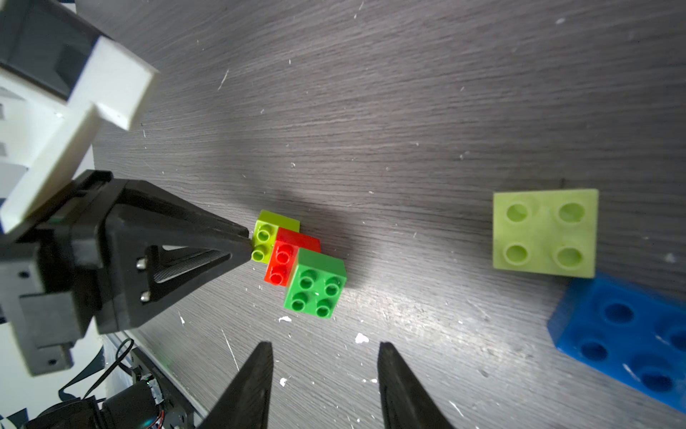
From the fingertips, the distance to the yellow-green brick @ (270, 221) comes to 11 cm.
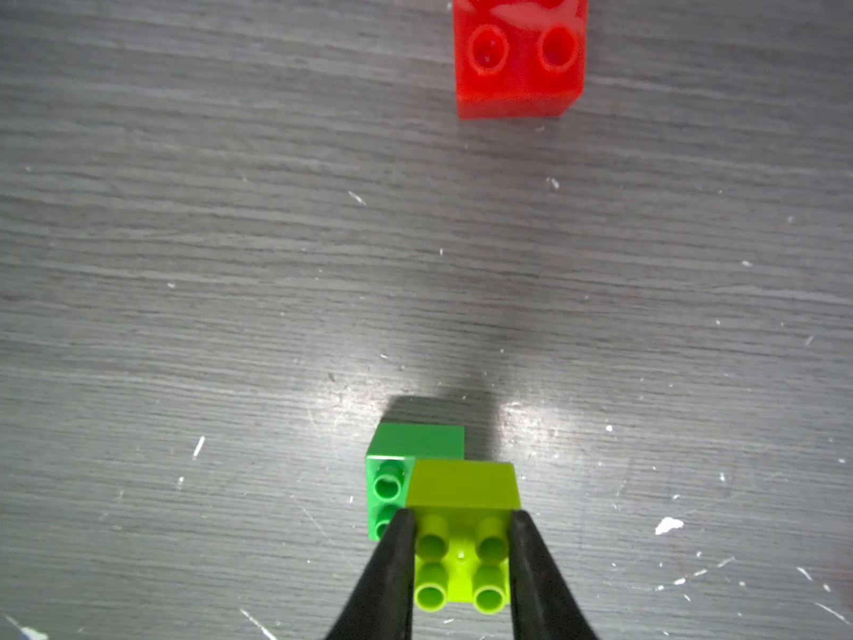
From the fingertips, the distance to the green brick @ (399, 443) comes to 4 cm.
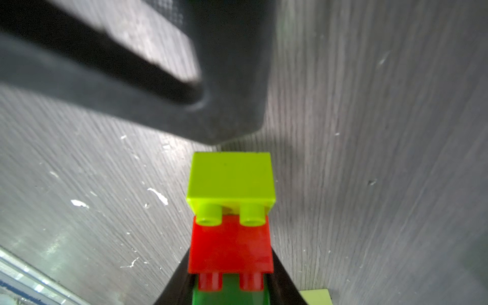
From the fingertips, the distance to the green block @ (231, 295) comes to 3 cm.
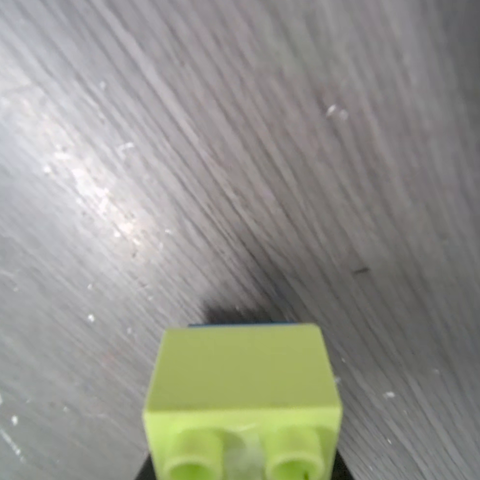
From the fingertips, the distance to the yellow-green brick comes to 4 cm.
